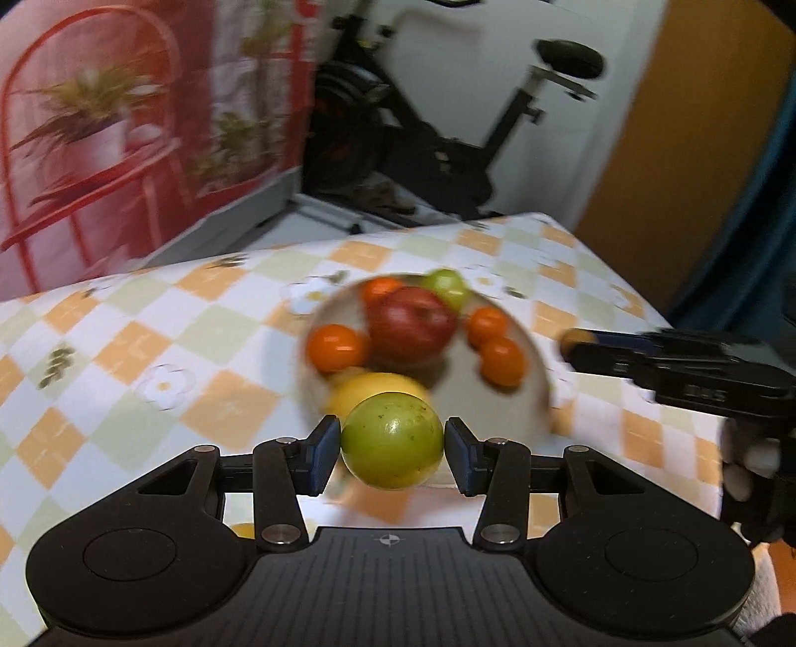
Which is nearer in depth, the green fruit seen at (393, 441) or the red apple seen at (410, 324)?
The green fruit is the nearer one.

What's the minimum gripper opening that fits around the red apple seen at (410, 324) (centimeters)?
roughly 5.6 centimeters

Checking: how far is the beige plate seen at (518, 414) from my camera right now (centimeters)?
The depth is 27.6 centimeters.

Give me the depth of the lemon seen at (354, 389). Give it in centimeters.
21.5 centimeters, roughly.

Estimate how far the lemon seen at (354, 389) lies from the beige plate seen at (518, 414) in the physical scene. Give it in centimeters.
13.8 centimeters

